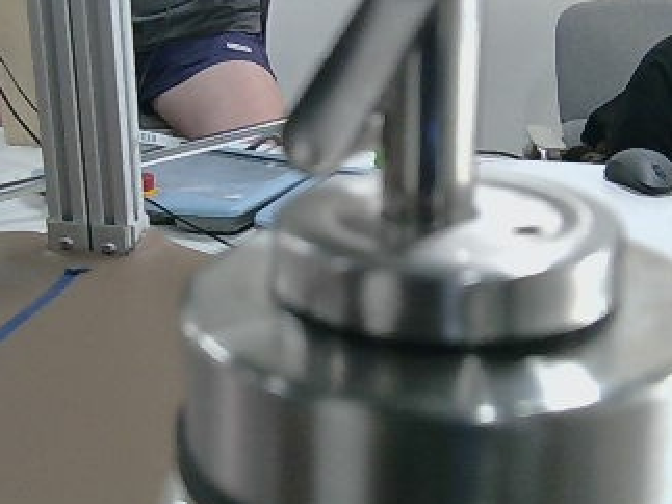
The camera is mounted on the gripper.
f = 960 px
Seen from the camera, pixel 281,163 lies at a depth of 47 in.
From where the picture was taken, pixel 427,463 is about 7 in away.
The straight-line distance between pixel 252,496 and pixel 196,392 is 1 in.
